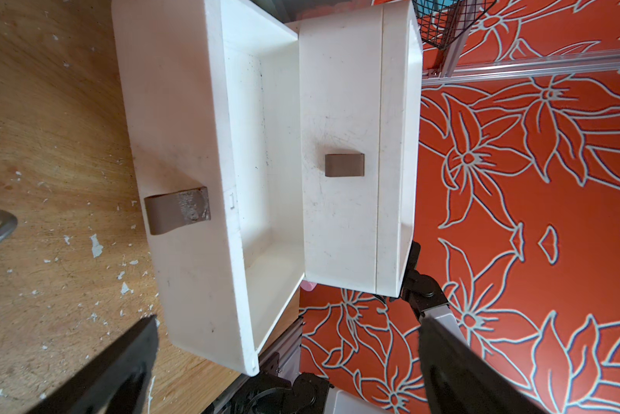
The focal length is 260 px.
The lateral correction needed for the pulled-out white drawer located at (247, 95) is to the left.
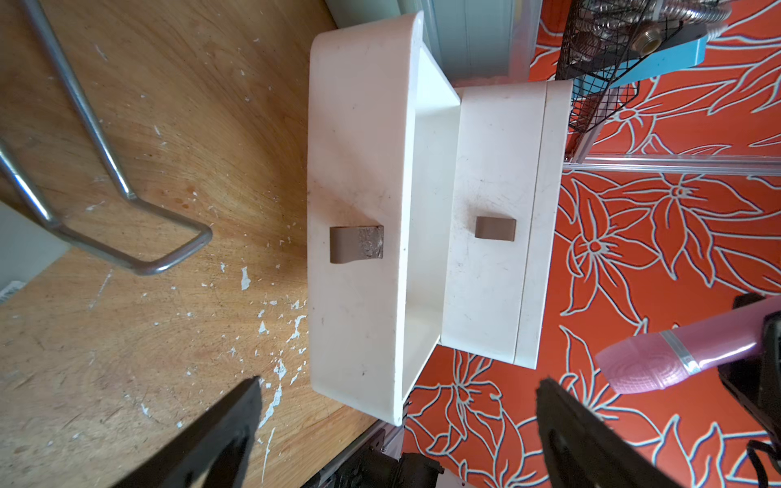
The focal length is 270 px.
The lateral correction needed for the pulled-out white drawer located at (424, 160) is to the right.
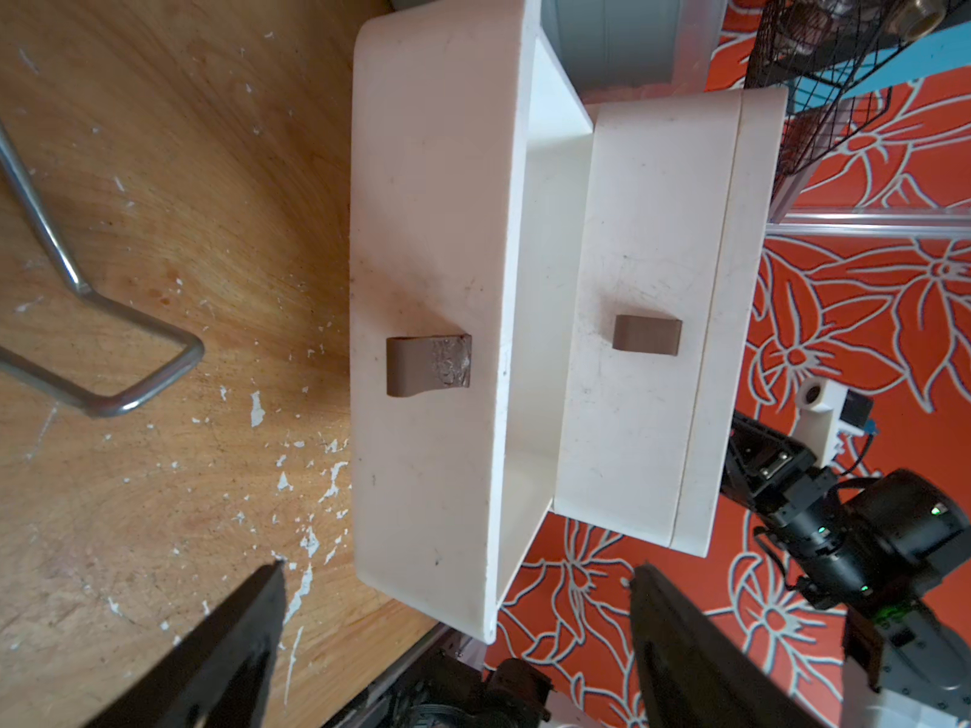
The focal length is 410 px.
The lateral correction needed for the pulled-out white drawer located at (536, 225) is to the right.
